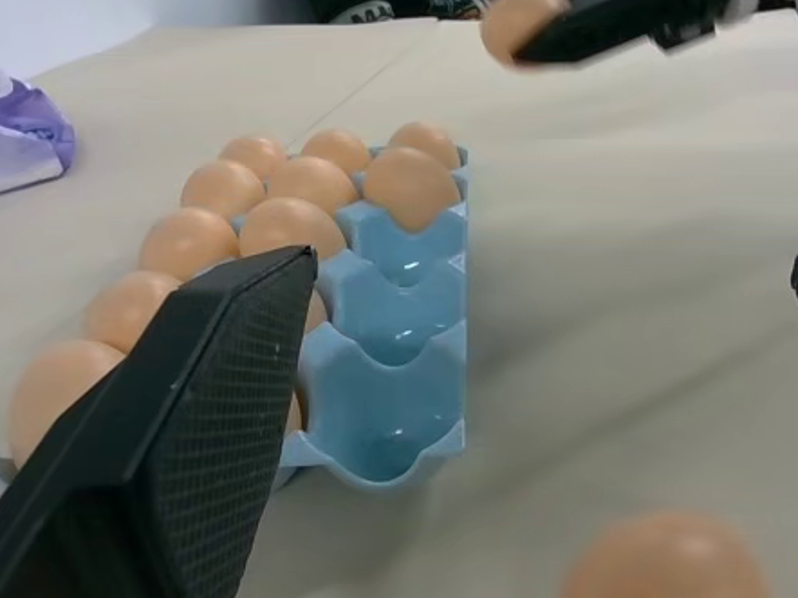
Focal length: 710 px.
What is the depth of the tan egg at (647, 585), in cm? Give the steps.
True size ≈ 4.5 cm
Endpoints: (564, 585), (764, 585)
Apparent size = 764 - 564 = 200 px
Depth = focal length · true size / apparent size = 710 · 4.5 / 200 = 16.0 cm
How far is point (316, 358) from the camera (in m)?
0.212
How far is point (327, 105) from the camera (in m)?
0.599
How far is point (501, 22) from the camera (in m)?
0.299
